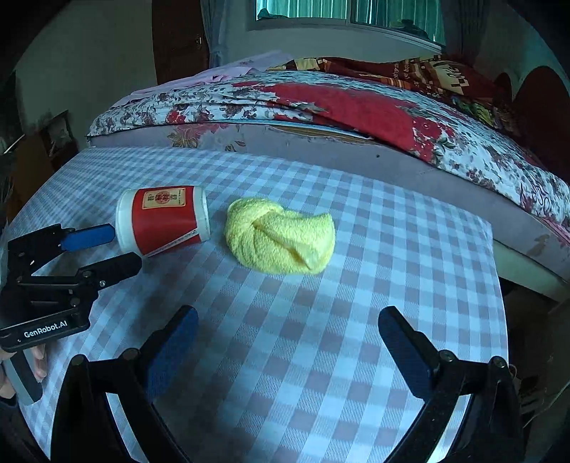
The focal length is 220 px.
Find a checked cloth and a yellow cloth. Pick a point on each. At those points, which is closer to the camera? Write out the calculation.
Checked cloth: at (288, 373), depth ≈ 12.6 cm
Yellow cloth: at (270, 238), depth ≈ 15.5 cm
Depths: 12.6 < 15.5
Closer to the camera: checked cloth
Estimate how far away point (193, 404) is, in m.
0.11
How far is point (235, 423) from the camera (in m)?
0.10
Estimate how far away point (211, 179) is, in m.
0.28
